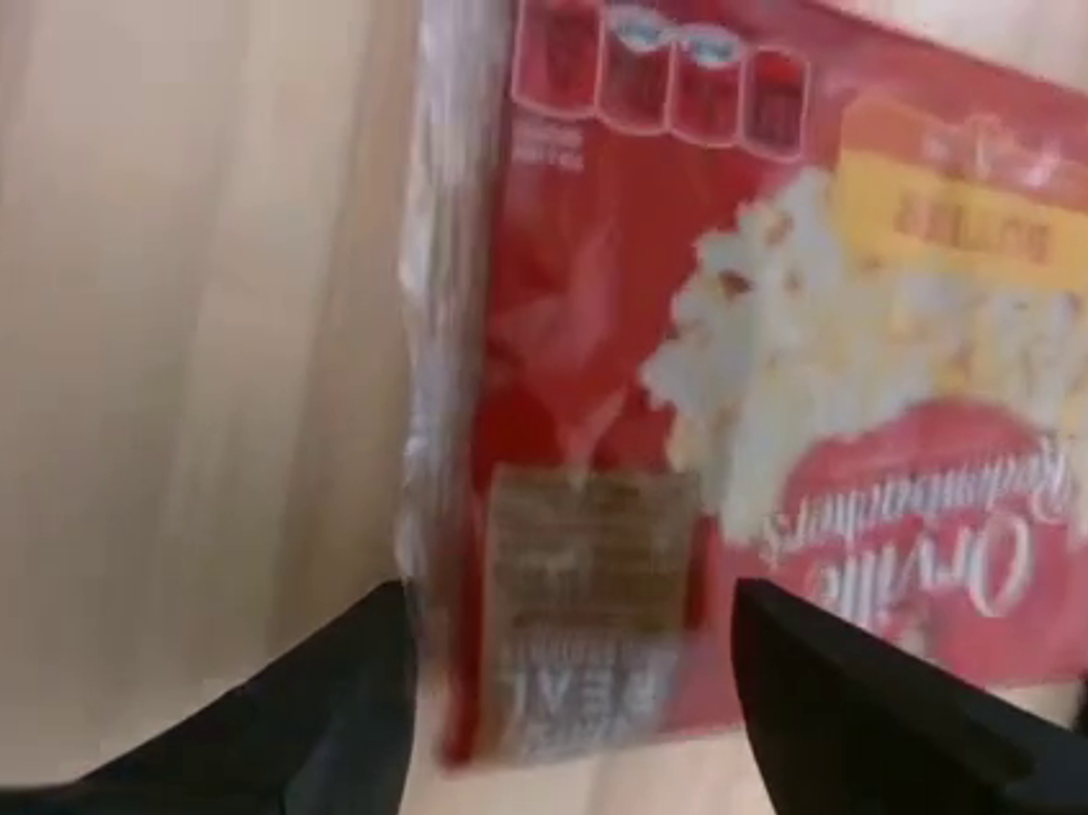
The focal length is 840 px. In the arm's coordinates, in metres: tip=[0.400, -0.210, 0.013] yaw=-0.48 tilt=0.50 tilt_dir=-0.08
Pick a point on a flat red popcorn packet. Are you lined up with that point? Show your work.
Flat red popcorn packet: pixel (821, 410)
Spot straight below the gripper: (576, 605)
Error right in the image ≈ 0.040 m
Error up in the image ≈ 0.024 m
Image right, in the arm's axes = (cos(yaw), sin(yaw)) = (cos(-0.48), sin(-0.48)) = (0.887, -0.462)
Image up, in the arm's axes = (-sin(yaw), cos(yaw)) = (0.462, 0.887)
Move = error right × image right + error up × image up = 0.040 × (0.887, -0.462) + 0.024 × (0.462, 0.887) = (0.047, 0.003) m
Goal = tip + move = (0.400, -0.210) + (0.047, 0.003) = (0.447, -0.207) m
Length of the move = √(0.047² + 0.003²) = 0.047 m
Lined up (within 0.02 m)? 0.047 ≥ 0.02, so no
